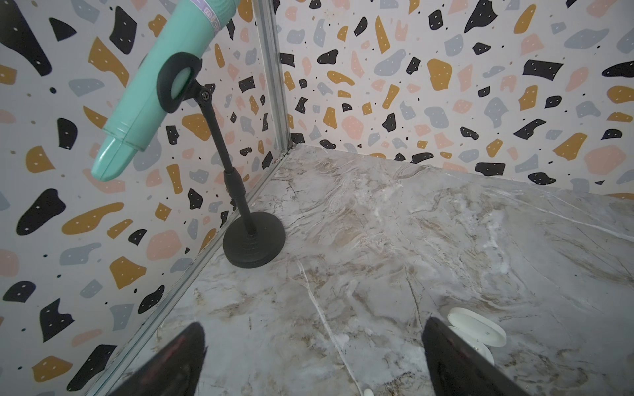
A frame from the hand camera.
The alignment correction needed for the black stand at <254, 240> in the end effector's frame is 10.5 centimeters left and 14.2 centimeters down.
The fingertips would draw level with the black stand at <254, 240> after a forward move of 26.5 centimeters.
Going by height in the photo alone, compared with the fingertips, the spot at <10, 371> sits lower.
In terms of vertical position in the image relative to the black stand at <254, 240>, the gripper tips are further down.
